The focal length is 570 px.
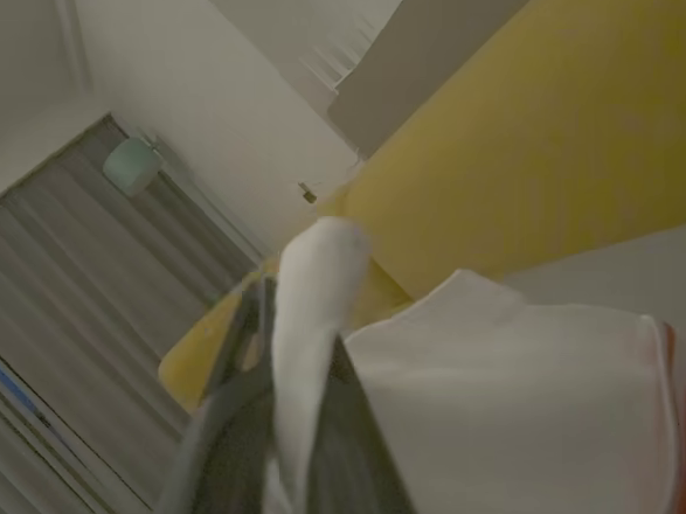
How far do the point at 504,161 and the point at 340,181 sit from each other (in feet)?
3.682

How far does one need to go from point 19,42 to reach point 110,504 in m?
2.547

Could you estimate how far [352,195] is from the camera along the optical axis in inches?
58.95

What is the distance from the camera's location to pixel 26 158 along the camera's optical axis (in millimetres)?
3246

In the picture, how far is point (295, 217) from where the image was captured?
2549 millimetres

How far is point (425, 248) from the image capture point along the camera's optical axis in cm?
132.7

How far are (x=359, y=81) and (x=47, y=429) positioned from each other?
2.628 metres

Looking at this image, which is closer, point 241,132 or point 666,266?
point 666,266

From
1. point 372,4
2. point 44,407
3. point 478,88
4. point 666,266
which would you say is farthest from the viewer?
point 44,407

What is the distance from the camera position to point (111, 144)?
136.76 inches

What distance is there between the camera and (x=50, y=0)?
9.120 ft

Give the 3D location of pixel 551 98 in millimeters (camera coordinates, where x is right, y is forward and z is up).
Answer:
(281, 806, 216)

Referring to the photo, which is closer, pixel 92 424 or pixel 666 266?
pixel 666 266

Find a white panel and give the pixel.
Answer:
(525, 412)

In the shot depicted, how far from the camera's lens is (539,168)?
907 millimetres

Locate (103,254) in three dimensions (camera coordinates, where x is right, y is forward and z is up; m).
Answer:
(-1.439, 3.309, 0.018)

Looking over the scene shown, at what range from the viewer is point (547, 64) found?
789mm

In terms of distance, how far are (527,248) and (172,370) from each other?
6.223 ft
